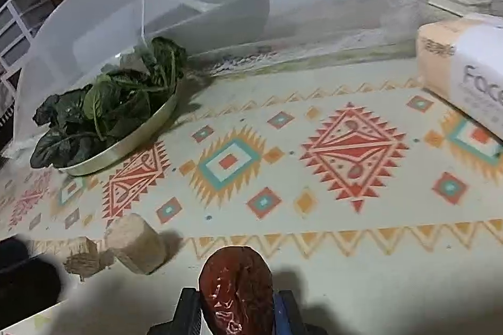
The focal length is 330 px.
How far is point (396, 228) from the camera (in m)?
0.15
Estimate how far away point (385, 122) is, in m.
0.21
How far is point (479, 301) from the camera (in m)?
0.11
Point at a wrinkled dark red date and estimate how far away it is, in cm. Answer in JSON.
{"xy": [236, 304], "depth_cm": 10.9}
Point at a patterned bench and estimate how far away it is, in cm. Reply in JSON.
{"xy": [345, 219], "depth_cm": 16.9}
